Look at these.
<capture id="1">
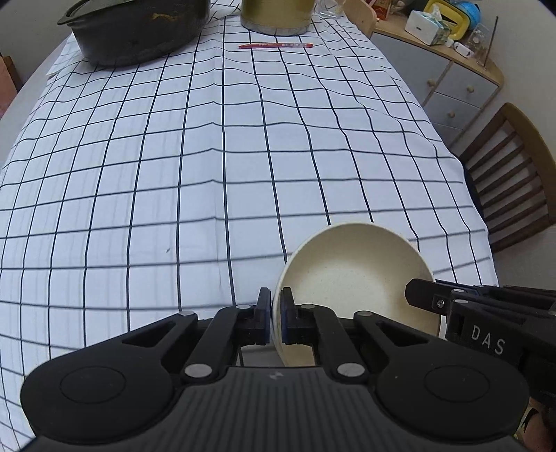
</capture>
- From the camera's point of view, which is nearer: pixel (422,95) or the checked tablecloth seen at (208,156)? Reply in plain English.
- From the camera's viewpoint, the closer of pixel (422,95) and the checked tablecloth seen at (208,156) is the checked tablecloth seen at (208,156).
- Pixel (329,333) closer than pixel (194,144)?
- Yes.
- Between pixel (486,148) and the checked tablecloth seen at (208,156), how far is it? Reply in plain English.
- In the real scene, the checked tablecloth seen at (208,156) and pixel (486,148) are separated by 0.963m, point to point.
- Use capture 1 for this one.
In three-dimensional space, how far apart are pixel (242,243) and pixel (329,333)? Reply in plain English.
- The 3D distance between pixel (242,243) and pixel (329,333) comes to 0.149m.
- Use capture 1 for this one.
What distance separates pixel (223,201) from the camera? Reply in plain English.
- Pixel (223,201) lies at roughly 0.232m from the camera.
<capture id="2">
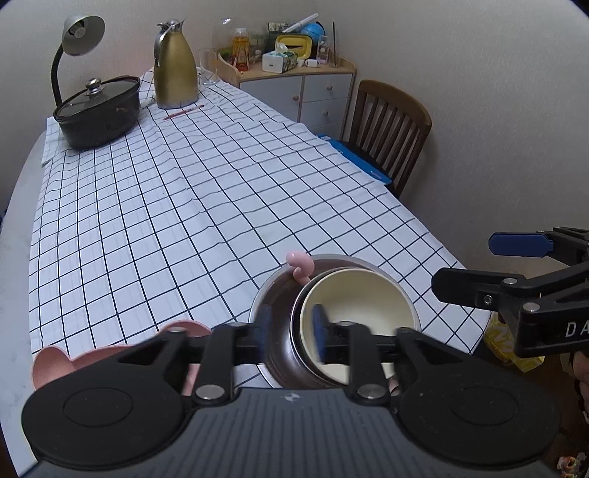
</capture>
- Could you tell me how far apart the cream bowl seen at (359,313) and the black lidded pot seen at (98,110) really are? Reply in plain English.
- Straight-line distance, the cream bowl seen at (359,313) to the black lidded pot seen at (98,110): 0.692m.
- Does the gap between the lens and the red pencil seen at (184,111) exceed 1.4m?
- No.
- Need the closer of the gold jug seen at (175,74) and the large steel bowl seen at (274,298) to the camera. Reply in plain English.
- For the gold jug seen at (175,74) versus the large steel bowl seen at (274,298), closer to the camera is the large steel bowl.
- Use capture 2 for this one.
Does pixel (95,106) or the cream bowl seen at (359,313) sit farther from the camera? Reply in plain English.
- Depth comparison of pixel (95,106) and the cream bowl seen at (359,313): the farther is pixel (95,106).
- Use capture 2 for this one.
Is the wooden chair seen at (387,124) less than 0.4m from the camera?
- No.
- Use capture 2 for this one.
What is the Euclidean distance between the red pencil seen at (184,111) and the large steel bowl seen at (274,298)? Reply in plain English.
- The direct distance between the red pencil seen at (184,111) and the large steel bowl seen at (274,298) works out to 0.657m.
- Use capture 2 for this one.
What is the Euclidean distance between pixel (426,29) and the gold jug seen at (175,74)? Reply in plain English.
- The distance of pixel (426,29) from the gold jug seen at (175,74) is about 0.893m.
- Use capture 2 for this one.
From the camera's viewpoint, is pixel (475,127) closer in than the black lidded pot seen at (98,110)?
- No.
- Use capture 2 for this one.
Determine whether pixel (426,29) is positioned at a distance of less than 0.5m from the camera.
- No.
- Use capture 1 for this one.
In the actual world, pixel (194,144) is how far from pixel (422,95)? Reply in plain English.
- Pixel (194,144) and pixel (422,95) are 0.733m apart.
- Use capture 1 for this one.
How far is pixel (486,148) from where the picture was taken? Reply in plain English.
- The distance from the camera to pixel (486,148) is 0.670m.
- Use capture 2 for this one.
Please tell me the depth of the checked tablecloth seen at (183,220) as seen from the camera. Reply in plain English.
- From where the picture was taken, the checked tablecloth seen at (183,220) is about 0.418m away.
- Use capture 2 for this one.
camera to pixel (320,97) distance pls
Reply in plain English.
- The camera sees pixel (320,97) at a depth of 1.087m.
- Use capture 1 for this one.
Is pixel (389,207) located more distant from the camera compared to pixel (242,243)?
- Yes.
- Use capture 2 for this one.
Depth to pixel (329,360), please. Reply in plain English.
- The camera depth at pixel (329,360) is 0.098m.
